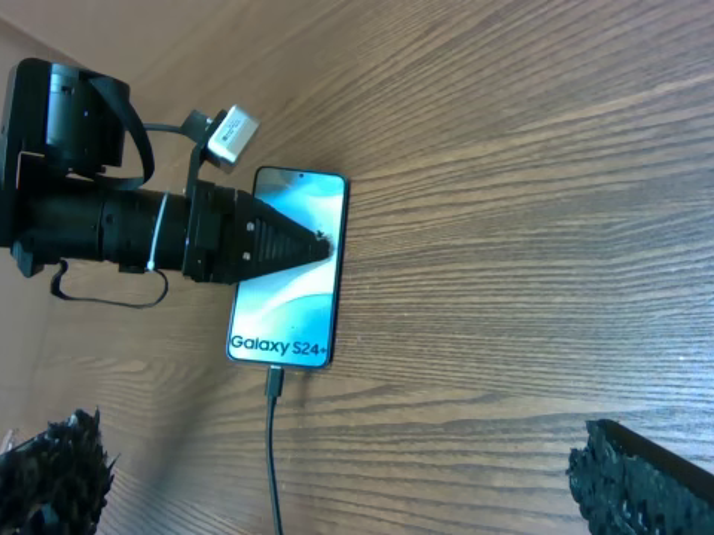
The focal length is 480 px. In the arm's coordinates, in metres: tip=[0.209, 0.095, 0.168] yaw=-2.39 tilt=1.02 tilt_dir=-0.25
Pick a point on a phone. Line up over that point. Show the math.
Phone: at (286, 302)
Going straight down, the gripper lands at: (609, 449)
Error right in the picture ≈ -0.204 m
Error up in the picture ≈ 0.105 m
Picture right, in the arm's axes = (cos(yaw), sin(yaw)) = (cos(-2.39), sin(-2.39)) = (-0.731, -0.683)
Picture up, in the arm's axes = (-sin(yaw), cos(yaw)) = (0.683, -0.731)
Move = error right × picture right + error up × picture up = -0.204 × (-0.731, -0.683) + 0.105 × (0.683, -0.731) = (0.221, 0.063) m
Target = tip + move = (0.209, 0.095) + (0.221, 0.063) = (0.430, 0.158) m
Length of the move = √(0.221² + 0.063²) = 0.230 m
Lined up already (within 0.02 m)? 0.230 ≥ 0.02, so no
